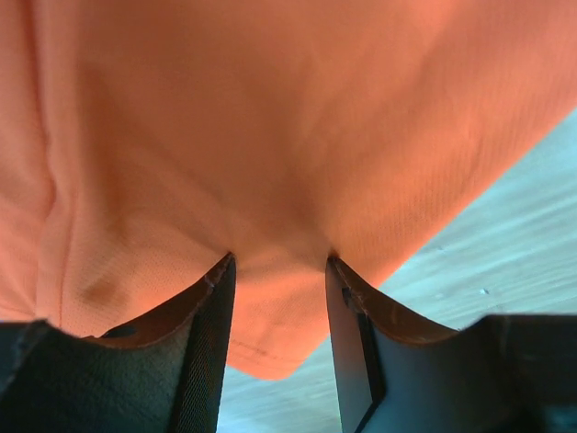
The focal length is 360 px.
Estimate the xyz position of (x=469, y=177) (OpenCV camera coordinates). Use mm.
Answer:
(60, -13, 117)

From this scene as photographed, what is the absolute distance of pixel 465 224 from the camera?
5.33 inches

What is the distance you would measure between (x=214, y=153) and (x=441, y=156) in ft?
0.238

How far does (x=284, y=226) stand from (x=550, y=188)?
0.309 ft

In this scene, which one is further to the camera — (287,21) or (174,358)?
(287,21)

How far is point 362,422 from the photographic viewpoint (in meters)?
0.080

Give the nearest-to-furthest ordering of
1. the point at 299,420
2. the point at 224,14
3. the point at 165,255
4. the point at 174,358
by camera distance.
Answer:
the point at 174,358, the point at 224,14, the point at 165,255, the point at 299,420

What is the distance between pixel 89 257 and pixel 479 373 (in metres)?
0.157

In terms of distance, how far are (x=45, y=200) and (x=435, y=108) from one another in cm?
14.2

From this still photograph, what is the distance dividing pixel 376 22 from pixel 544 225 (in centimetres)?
10.3

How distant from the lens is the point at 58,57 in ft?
0.319

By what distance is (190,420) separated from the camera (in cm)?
7.5

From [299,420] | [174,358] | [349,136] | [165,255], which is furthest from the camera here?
[299,420]

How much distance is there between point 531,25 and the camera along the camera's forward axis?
85mm

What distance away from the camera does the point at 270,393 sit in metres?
0.278

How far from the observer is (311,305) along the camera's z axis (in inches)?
6.94

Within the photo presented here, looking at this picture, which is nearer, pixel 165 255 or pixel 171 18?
pixel 171 18

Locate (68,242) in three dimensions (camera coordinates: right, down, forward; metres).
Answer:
(-0.092, 0.011, 0.150)

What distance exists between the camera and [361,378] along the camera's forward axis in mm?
79

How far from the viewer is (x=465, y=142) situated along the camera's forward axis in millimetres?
109

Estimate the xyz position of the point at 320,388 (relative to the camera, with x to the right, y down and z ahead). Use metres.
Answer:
(0.024, 0.129, 0.268)

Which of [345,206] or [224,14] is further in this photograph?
[345,206]
